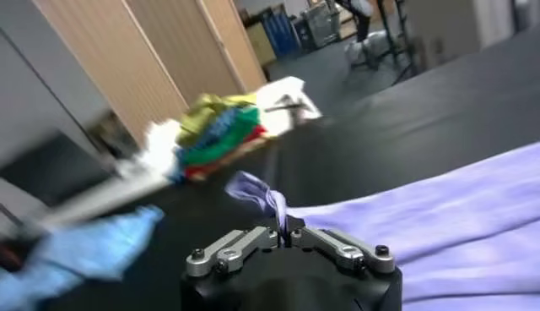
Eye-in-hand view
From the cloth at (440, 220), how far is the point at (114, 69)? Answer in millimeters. 2211 millimetres
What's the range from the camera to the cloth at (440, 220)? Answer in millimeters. 267 millimetres
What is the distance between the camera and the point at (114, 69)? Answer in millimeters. 1948 millimetres
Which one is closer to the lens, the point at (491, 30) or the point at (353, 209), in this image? The point at (353, 209)
